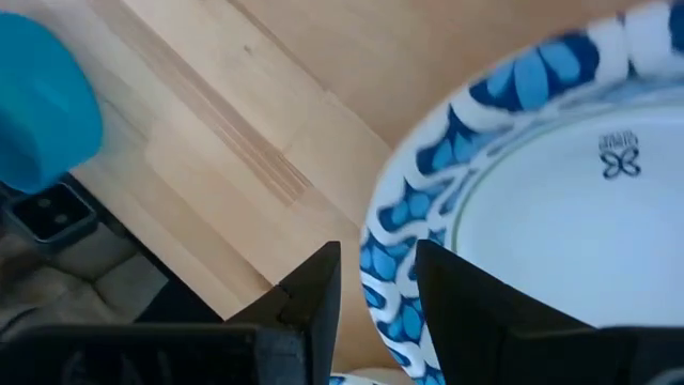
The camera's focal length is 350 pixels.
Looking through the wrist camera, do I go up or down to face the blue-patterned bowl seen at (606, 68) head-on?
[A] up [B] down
A

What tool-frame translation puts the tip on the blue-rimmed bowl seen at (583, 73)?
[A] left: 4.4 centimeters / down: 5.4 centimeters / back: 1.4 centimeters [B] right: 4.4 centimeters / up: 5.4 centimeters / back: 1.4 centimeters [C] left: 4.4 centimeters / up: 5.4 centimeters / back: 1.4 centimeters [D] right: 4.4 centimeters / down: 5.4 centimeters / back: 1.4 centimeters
B

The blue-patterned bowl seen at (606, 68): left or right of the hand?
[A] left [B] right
B

